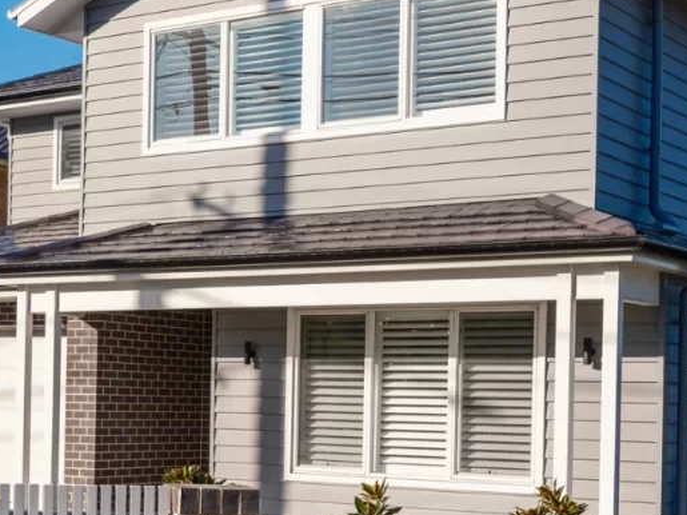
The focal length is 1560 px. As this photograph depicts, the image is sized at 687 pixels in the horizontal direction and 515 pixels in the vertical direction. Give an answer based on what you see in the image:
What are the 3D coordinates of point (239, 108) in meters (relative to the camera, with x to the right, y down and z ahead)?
(-0.92, -1.31, 13.73)

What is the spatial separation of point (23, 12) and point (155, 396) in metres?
3.86

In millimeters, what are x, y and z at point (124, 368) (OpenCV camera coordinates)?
(-1981, 1015, 14062)

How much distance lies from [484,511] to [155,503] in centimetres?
554

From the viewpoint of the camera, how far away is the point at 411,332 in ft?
43.6

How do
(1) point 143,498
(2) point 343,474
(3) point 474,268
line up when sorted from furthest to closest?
(2) point 343,474
(3) point 474,268
(1) point 143,498

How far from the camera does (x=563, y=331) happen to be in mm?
11020

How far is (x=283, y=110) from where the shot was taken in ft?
44.3

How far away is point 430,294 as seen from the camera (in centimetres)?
1146

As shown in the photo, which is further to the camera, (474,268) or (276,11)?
(276,11)

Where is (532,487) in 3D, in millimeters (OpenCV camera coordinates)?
(1438, 1780, 12408)

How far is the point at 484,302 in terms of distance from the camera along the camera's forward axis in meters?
11.5

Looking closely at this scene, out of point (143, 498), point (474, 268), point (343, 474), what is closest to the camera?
point (143, 498)

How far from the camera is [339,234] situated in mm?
12154

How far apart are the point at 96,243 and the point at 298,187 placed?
70.9 inches

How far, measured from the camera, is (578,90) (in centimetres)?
1216

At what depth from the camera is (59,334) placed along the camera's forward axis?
13.0 metres

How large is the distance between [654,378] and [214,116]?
14.4 feet

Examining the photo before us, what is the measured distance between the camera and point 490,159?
1250 cm

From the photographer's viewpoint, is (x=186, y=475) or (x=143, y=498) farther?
(x=186, y=475)

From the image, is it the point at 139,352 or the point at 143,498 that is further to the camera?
the point at 139,352

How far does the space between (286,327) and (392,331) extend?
0.99 meters

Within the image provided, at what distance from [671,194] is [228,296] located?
381 cm
